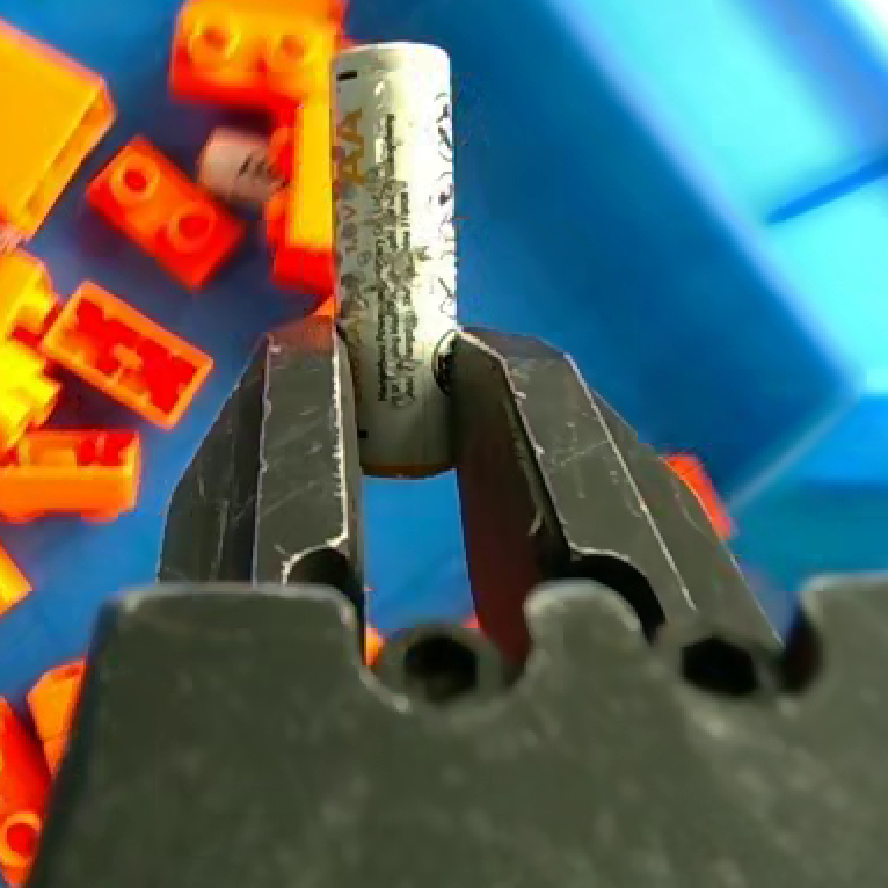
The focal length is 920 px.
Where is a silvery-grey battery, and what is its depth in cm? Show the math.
Location: (390, 89)
Opposite edges: (389, 44), (401, 475)
Size in pixels = √((401 - 389)² + (475 - 44)²) = 431 px
Physical size ≈ 5.0 cm
Depth = focal length · physical size / size in pixels = 920 · 5.0 / 431 = 10.7 cm
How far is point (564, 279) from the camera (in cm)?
21.7
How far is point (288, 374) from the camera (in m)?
0.090
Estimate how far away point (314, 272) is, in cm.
19.1
